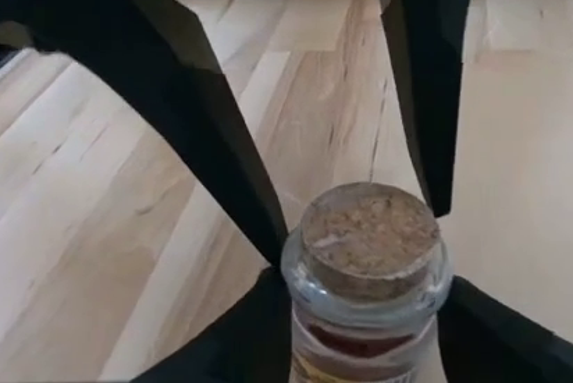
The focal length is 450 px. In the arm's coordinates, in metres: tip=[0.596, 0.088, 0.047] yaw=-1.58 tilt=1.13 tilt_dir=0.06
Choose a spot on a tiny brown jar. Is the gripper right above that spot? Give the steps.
Tiny brown jar: at (363, 295)
Spot straight below the gripper: (368, 293)
Gap right in the picture ≈ -0.001 m
Gap up in the picture ≈ -0.011 m
Picture right, in the arm's axes = (cos(yaw), sin(yaw)) = (cos(-1.58), sin(-1.58)) = (-0.009, -1.000)
Picture up, in the arm's axes = (-sin(yaw), cos(yaw)) = (1.000, -0.009)
Move = gap right · picture right + gap up · picture up = -0.001 · (-0.009, -1.000) + (-0.011) · (1.000, -0.009) = (-0.011, 0.001) m
New position = tip + move = (0.596, 0.088) + (-0.011, 0.001) = (0.585, 0.089) m
Distance to move = √((-0.011)² + 0.001²) = 0.011 m
Lined up (within 0.02 m)? 0.011 < 0.02, so yes
